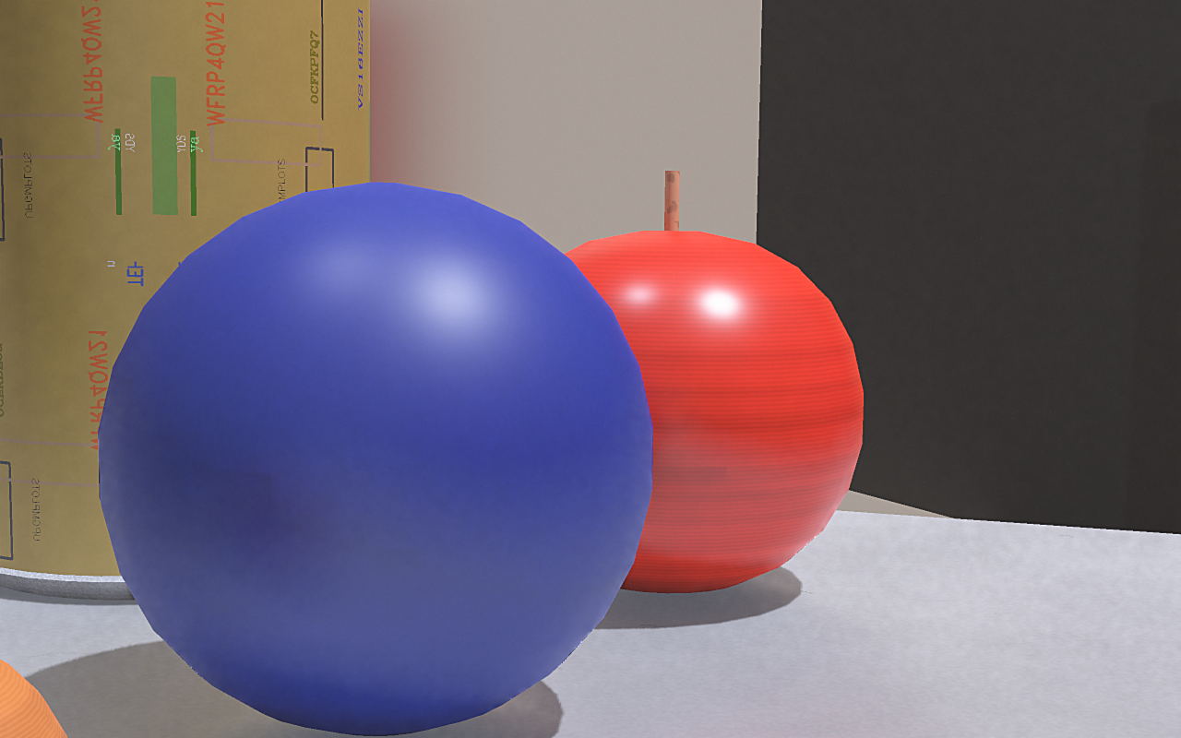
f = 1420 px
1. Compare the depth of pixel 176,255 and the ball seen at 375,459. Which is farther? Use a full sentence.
Between the ball seen at 375,459 and pixel 176,255, the one that lies farther from the camera is pixel 176,255.
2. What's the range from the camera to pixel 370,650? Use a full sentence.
From the lens, pixel 370,650 is about 14.8 centimetres away.
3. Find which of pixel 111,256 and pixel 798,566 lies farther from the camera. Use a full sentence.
As for pixel 111,256 and pixel 798,566, the farther away is pixel 798,566.
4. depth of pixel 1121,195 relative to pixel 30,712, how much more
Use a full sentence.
Pixel 1121,195 sits deeper in the scene than pixel 30,712, by 391.5 centimetres.
